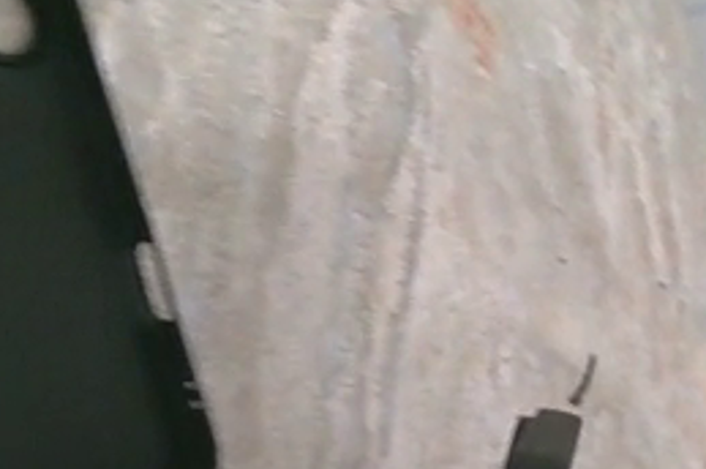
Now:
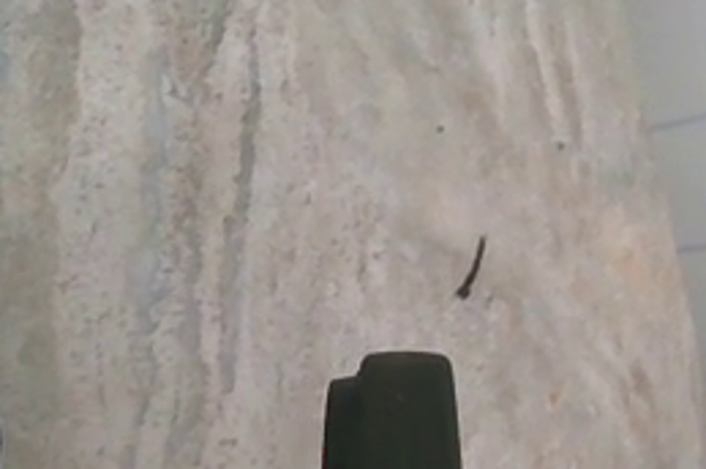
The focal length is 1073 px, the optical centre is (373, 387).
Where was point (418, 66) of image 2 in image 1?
[546, 207]
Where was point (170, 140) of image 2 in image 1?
[353, 246]
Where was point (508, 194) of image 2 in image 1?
[615, 321]
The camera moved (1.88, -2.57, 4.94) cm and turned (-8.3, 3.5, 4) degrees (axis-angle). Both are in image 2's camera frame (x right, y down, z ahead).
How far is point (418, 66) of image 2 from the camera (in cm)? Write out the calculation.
In image 1: (546, 207)
Lens distortion: small
With the camera's turn undone = (546, 207) rotated by (8.3, -3.5, -4) degrees = (465, 34)
Parallax in x = 465 − 418 = 47 px
Pixels from centre = 465 − 373 = 92 px
Depth = (focal length × move right − pixels from centre × move ahead) / parallax = (1073 × 1.88 − 92 × 4.94) / 47 = (2017.24 − 454.48) / 47 = 1562.76 / 47 = 33.3 cm
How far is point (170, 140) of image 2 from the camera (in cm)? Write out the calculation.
In image 1: (353, 246)
Lens distortion: small
With the camera's turn undone = (353, 246) rotated by (8.3, -3.5, -4) degrees = (270, 87)
Parallax in x = 270 − 170 = 100 px
Pixels from centre = 270 − 373 = -103 px
Depth = (focal length × move right − pixels from centre × move ahead) / parallax = (1073 × 1.88 − (-103) × 4.94) / 100 = (2017.24 − (-508.82)) / 100 = 2526.06 / 100 = 25.3 cm
